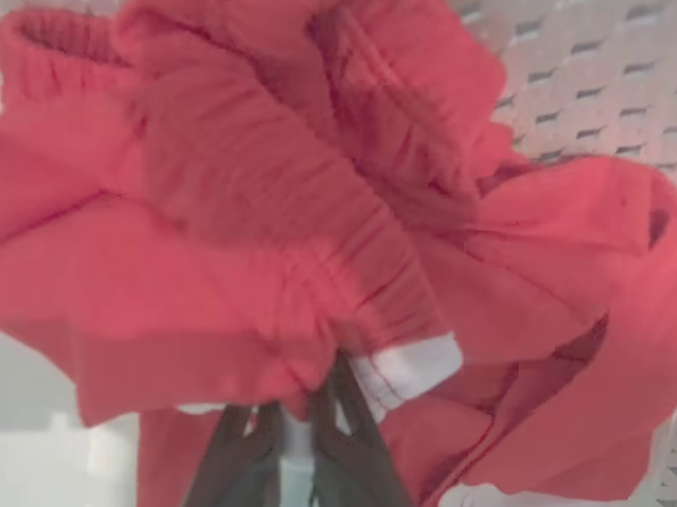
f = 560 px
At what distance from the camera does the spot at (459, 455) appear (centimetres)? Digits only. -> 14.7
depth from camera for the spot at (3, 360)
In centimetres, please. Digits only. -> 16.5
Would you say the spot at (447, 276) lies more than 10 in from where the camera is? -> no
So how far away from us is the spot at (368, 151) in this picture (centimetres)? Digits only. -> 12.3
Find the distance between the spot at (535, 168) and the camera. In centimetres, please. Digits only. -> 14.2
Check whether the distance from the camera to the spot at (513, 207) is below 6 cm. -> no
